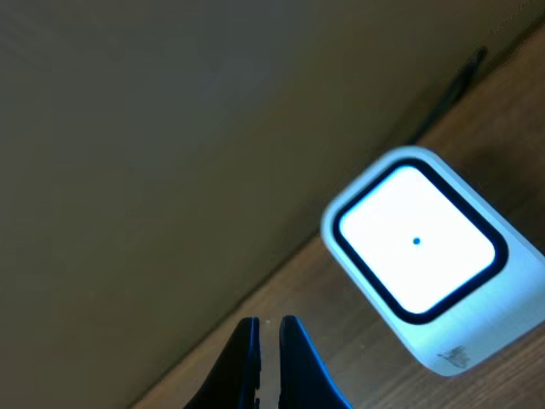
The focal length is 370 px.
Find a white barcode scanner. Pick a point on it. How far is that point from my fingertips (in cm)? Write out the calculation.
Where the fingertips would meet: at (267, 335), depth ~ 9.5 cm
White barcode scanner: at (458, 282), depth ~ 20.7 cm
Forward = object depth - fingertip depth = 20.7 - 9.5 = 11.2 cm
Right of the fingertips ~ 10.7 cm
Down from the fingertips ~ 1.0 cm
Straight-line distance = sqrt(forward**2 + right**2 + down**2) = sqrt(11.2**2 + 10.7**2 + 1.0**2) = 15.5 cm
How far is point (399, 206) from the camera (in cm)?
22.7
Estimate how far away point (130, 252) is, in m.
0.283
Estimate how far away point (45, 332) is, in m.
0.300
